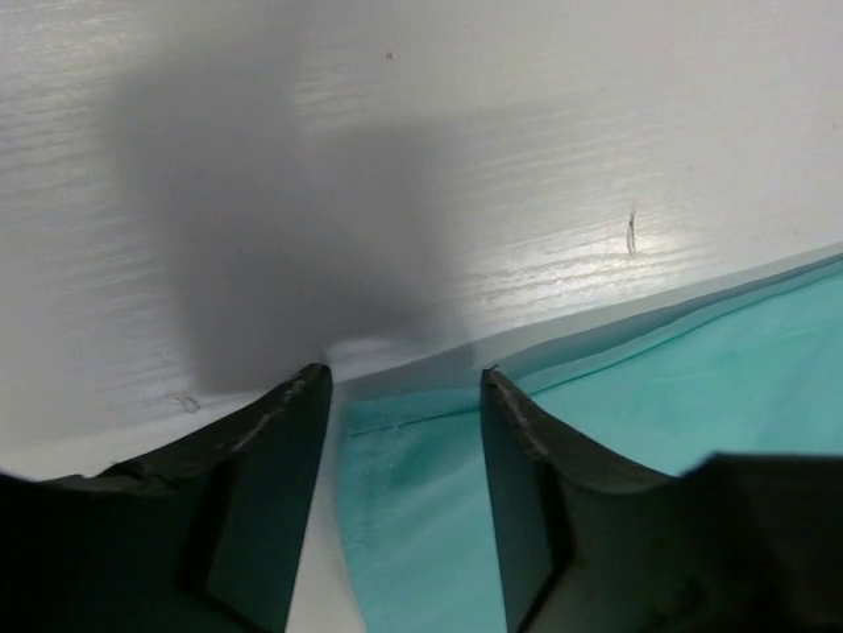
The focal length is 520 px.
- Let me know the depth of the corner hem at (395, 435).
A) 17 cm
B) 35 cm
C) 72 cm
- A
